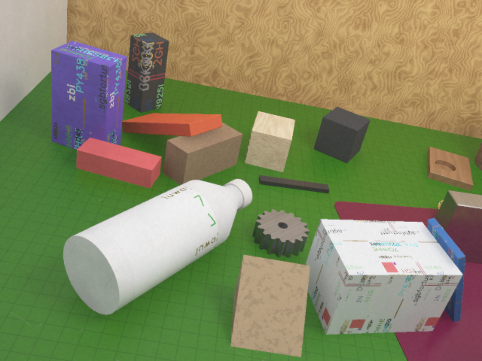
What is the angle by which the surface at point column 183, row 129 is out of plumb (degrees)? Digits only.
0
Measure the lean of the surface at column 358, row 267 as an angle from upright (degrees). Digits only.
90
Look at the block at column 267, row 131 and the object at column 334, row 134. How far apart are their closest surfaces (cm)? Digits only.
4.2
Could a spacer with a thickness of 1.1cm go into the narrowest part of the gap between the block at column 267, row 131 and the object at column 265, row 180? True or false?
true
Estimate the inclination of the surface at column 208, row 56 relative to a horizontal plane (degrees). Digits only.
90
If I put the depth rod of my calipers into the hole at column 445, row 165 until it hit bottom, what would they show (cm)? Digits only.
0.6
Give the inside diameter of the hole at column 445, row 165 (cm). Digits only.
2.9
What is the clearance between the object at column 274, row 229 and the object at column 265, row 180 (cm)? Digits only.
7.6
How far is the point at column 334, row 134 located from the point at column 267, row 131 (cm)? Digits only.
11.1
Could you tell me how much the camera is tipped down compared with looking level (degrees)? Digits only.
31
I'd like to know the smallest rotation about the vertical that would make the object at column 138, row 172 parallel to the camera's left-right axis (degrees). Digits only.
12
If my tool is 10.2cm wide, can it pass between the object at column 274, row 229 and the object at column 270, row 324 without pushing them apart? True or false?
false
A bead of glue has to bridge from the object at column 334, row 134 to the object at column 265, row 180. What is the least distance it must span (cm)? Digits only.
8.1
